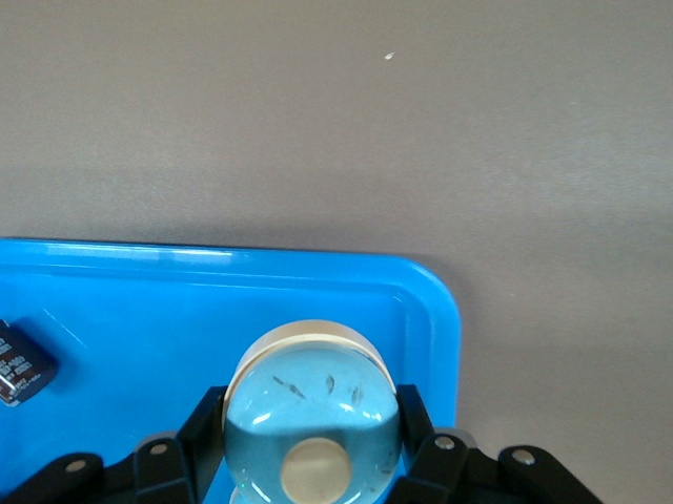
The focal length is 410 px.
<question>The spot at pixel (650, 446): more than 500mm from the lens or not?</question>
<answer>no</answer>
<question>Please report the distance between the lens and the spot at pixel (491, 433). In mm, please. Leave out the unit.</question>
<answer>228</answer>
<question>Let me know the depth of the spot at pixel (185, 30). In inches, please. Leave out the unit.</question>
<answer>8.9</answer>
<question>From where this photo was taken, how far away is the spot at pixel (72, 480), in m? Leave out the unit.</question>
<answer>0.098</answer>
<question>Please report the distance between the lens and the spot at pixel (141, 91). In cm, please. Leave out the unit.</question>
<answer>23.3</answer>
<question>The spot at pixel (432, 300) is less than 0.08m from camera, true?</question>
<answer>no</answer>
